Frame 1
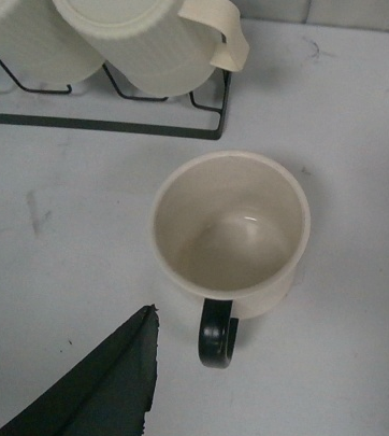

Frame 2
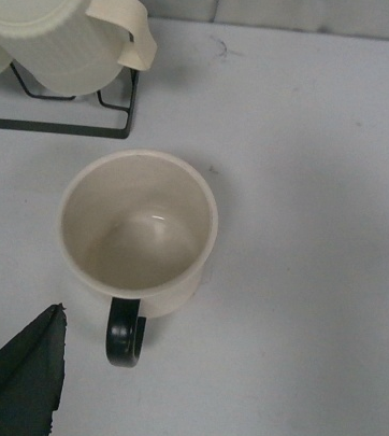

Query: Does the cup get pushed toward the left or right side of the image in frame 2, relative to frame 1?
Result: Left.
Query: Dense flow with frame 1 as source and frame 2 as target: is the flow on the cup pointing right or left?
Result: Left.
